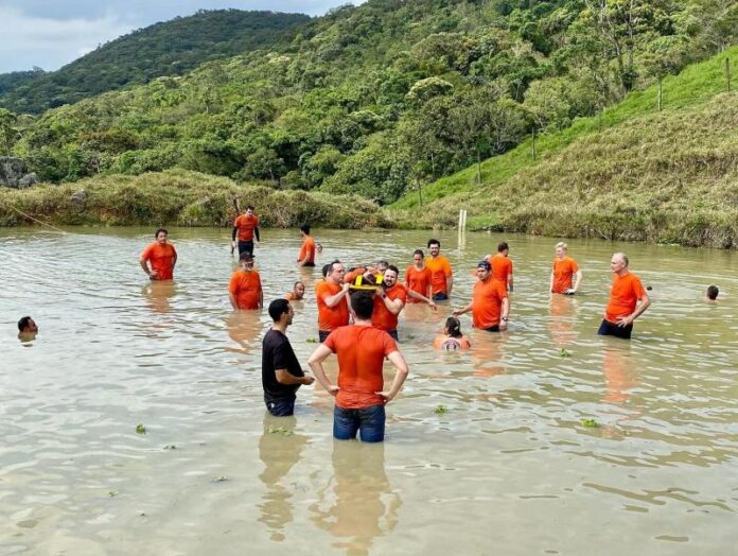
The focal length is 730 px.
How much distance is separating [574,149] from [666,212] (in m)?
18.4

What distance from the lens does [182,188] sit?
45719mm

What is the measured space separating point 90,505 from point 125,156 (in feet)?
224

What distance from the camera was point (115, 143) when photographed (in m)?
74.8

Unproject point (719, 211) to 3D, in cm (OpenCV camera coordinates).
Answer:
(1609, -304, 3356)

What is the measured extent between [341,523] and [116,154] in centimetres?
7384

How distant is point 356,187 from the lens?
216 ft

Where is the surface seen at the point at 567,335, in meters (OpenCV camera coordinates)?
(3.57, 1.04, 13.13)

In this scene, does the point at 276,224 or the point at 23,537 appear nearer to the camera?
the point at 23,537

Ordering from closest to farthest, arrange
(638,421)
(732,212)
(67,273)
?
(638,421), (67,273), (732,212)

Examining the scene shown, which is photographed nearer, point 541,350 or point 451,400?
point 451,400

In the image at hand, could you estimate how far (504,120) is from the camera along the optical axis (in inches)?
2478

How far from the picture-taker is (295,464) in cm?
691

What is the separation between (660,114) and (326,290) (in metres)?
48.0

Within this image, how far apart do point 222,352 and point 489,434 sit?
202 inches

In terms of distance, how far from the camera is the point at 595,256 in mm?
28797

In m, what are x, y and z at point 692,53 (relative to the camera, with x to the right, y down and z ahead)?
(28.94, -20.03, 65.31)

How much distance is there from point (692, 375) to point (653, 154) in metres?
38.4

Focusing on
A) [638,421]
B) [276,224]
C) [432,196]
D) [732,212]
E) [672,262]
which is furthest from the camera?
[432,196]

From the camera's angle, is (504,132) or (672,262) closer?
(672,262)

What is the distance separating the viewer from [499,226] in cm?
4272

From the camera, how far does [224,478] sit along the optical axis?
21.4 ft

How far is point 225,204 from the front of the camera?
142ft
